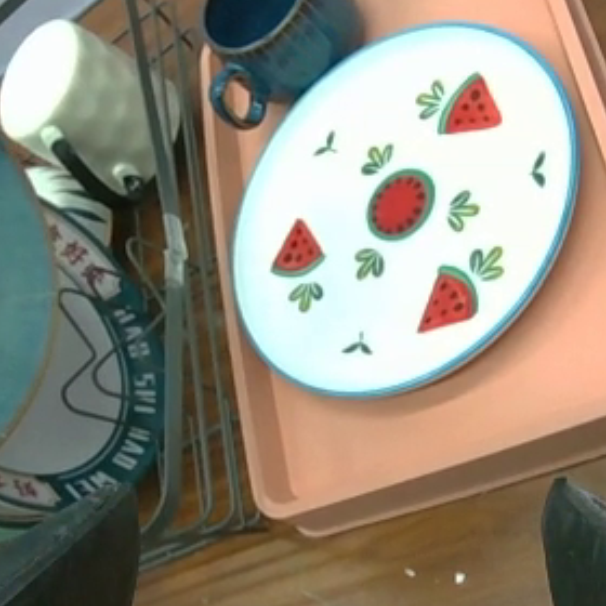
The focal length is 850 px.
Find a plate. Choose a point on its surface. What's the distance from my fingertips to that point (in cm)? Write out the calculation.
Where the fingertips would meet: pixel (338, 503), depth ≈ 14.9 cm
Plate: pixel (403, 219), depth ≈ 44.2 cm
Forward = object depth - fingertip depth = 44.2 - 14.9 = 29.3 cm
Right of the fingertips ≈ 3.1 cm
Down from the fingertips ≈ -11.2 cm
Straight-line distance = sqrt(forward^2 + right^2 + down^2) = sqrt(29.3^2 + 3.1^2 + (-11.2)^2) = 31.5 cm
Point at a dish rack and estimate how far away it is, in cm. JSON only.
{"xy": [195, 505], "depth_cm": 51.5}
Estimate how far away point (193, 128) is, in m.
0.60
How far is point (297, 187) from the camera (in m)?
0.49
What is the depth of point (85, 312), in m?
0.52
